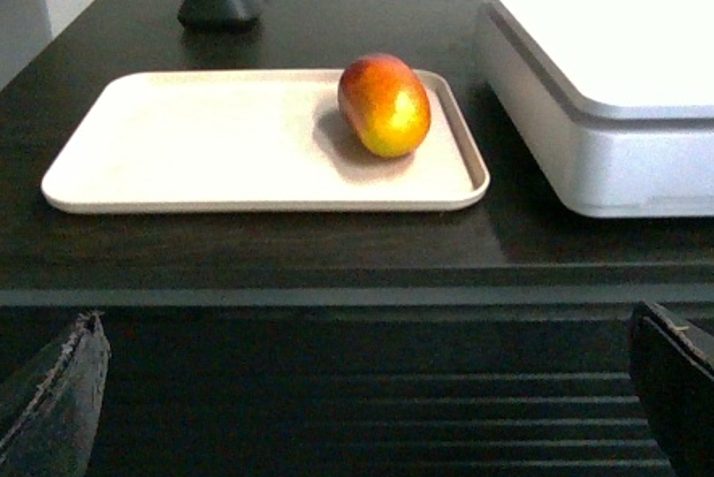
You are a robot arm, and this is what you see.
Q: how much to nudge the hand left or right for the mango at (382, 97)
A. 1.8 inches left
B. 1.8 inches right
A: B. 1.8 inches right
Q: How far off is the beige plastic tray at (170, 139) from the hand's fingertips?
A. 11.1 inches
B. 16.9 inches
A: B. 16.9 inches
Q: Determine if the end effector, advanced 8 inches along its pointing direction, would still be short of the mango at (382, 97).
A. No
B. Yes
A: B. Yes
